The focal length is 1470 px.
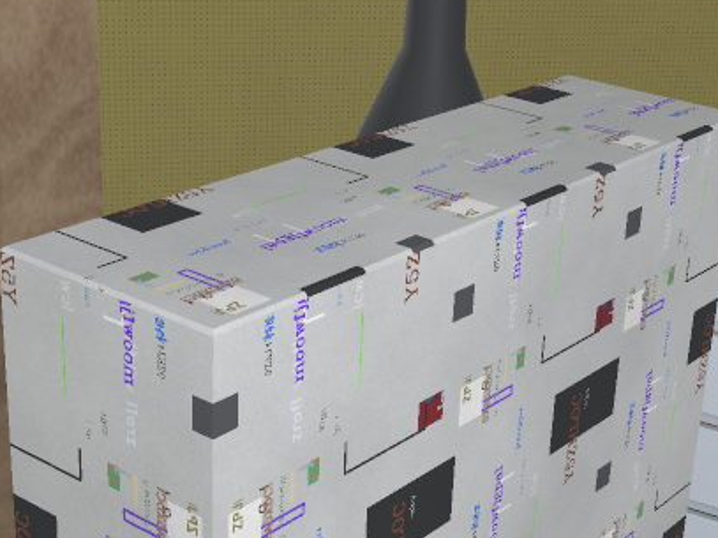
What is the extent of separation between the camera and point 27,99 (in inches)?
16.62

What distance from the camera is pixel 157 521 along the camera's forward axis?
24.8 cm

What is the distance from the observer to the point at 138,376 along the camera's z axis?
24.1 cm

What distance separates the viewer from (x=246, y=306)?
0.24m

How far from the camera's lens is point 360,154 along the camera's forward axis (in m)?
0.31
